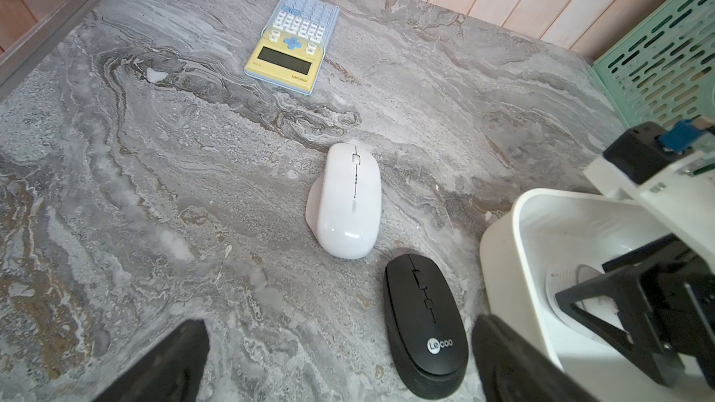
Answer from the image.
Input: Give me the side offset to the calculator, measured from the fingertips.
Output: 6.3 cm to the left
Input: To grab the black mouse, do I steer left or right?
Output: right
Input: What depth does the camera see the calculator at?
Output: 33.4 cm
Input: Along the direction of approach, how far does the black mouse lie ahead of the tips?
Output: 7.9 cm
